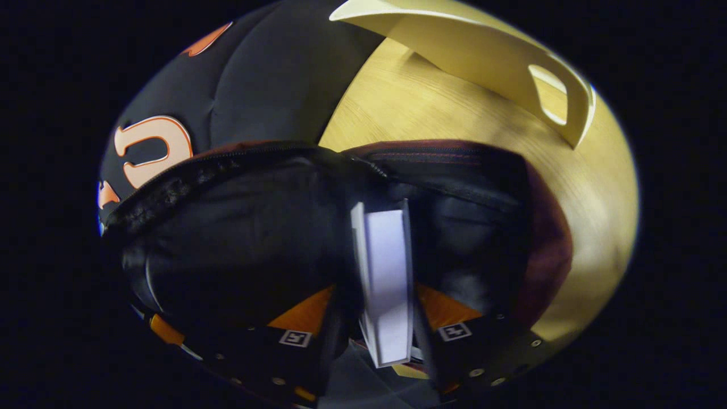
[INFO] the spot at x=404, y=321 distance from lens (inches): 4.1
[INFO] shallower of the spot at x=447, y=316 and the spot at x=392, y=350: spot at x=447, y=316
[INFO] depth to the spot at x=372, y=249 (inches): 3.9
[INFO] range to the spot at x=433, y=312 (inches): 3.1
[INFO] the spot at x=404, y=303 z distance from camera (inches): 4.1
